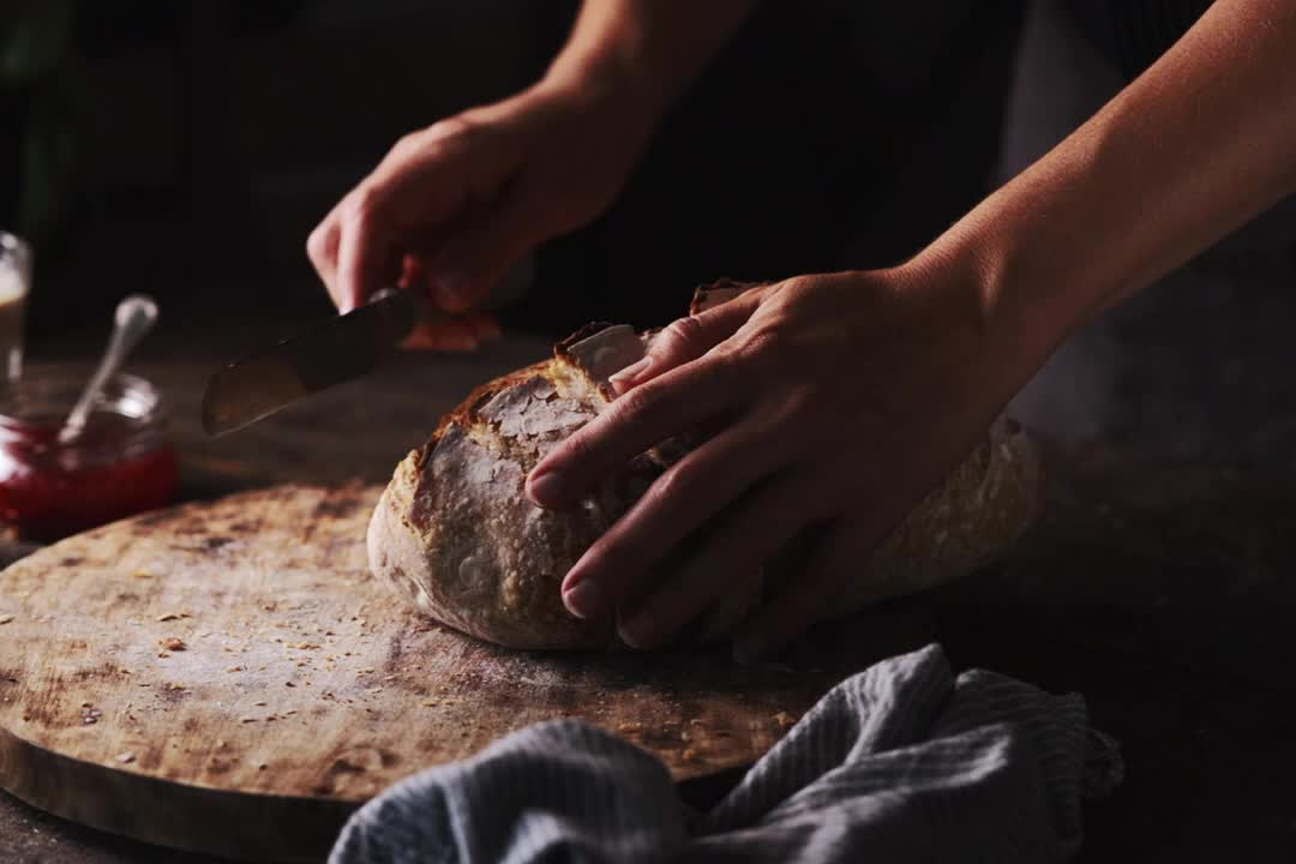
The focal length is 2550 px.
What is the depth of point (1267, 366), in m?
1.320
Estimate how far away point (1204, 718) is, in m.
1.010
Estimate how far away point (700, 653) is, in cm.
100.6
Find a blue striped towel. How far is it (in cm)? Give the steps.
Position in the image: (791, 798)
Edges: (348, 823), (1116, 755)
Span in the image = √((1116 − 348)² + (823 − 755)²) = 771 px
True span ≈ 26.2 cm
Distance = focal length × true span / span in the image = 2550 × 26.2 / 771 = 86.7 cm
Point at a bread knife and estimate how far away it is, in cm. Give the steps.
Position in the image: (310, 361)
Edges: (203, 417), (425, 304)
Span in the image = √((425 − 203)² + (417 − 304)²) = 249 px
True span ≈ 11.0 cm
Distance = focal length × true span / span in the image = 2550 × 11.0 / 249 = 112.7 cm
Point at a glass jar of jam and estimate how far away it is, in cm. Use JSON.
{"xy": [73, 466], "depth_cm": 120.2}
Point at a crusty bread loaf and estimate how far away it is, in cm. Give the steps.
Position in the image: (529, 547)
Edges: (378, 507), (1032, 510)
Span in the image = √((1032 − 378)² + (510 − 507)²) = 654 px
True span ≈ 25.8 cm
Distance = focal length × true span / span in the image = 2550 × 25.8 / 654 = 100.6 cm
